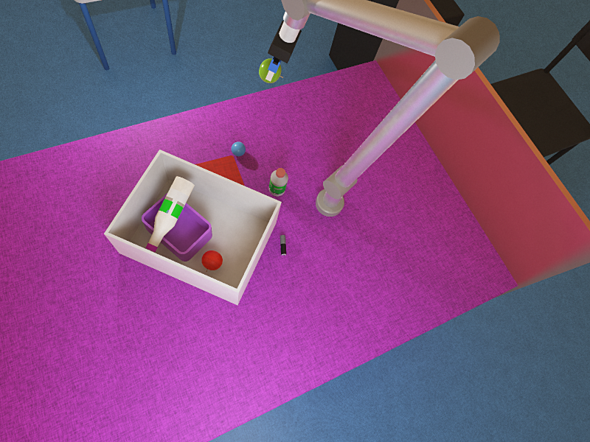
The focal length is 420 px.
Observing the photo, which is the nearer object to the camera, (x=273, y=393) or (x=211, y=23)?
(x=273, y=393)

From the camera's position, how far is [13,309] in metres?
1.185

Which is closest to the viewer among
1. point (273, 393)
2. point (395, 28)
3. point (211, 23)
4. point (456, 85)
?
point (395, 28)

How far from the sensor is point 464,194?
1530mm

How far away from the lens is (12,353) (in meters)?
1.142

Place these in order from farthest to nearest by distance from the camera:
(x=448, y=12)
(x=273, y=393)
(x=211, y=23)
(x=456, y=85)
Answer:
(x=211, y=23)
(x=448, y=12)
(x=456, y=85)
(x=273, y=393)

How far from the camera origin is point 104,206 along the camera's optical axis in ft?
4.393

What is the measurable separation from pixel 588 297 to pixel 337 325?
166.9cm

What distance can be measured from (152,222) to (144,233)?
1.65 inches

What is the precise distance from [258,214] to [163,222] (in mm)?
306

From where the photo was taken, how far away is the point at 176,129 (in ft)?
4.875

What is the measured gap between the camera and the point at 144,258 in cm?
120.5

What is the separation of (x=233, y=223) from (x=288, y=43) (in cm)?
58.7

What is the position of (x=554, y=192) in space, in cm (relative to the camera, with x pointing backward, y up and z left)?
(-118.2, 8.1, -73.6)

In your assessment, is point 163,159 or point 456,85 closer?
point 163,159

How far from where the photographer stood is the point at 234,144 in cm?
143.9

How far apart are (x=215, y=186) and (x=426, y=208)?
75.3 cm

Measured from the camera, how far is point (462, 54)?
2.250 ft

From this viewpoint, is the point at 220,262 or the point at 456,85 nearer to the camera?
the point at 220,262

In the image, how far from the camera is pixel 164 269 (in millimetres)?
1232

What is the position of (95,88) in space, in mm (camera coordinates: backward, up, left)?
(-2255, 717, 1080)

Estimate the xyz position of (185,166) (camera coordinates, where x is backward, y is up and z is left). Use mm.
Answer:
(-1269, 165, 334)

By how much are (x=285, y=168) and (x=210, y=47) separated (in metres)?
1.382
